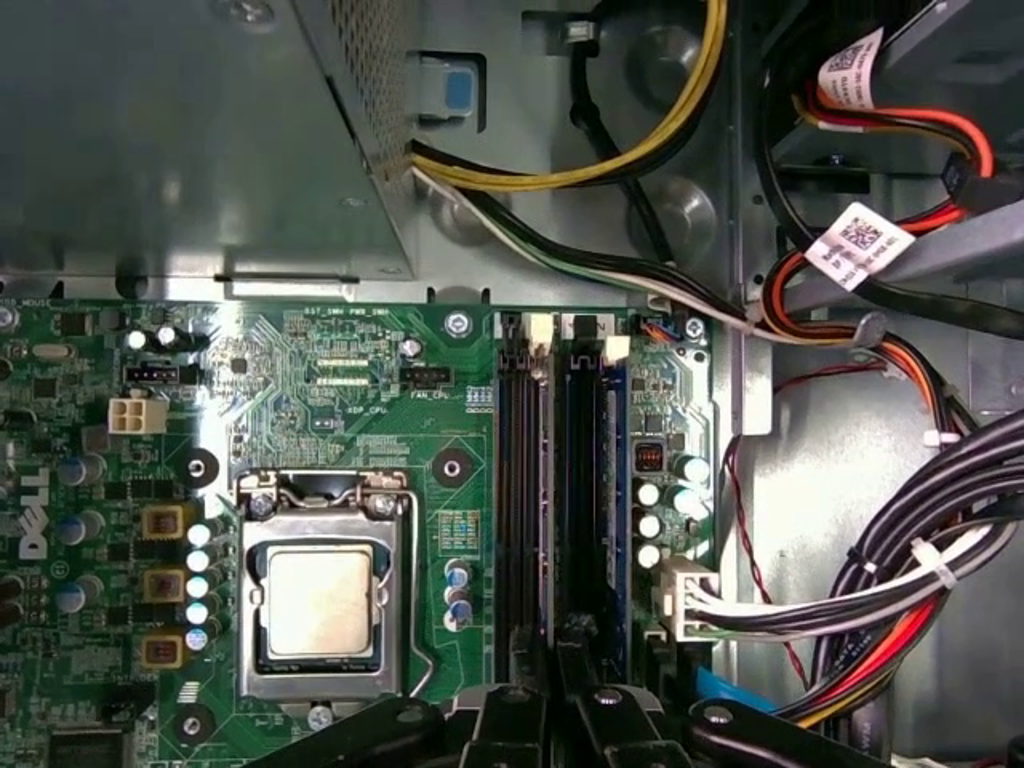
After exchanging the two side halves of this picture, would the right half contain the part of the motherboard @ (282, 516)?
Yes.
Turning the camera which way, left or right, would fail to move the motherboard @ (282, 516) toward the centre of the frame?
Right.
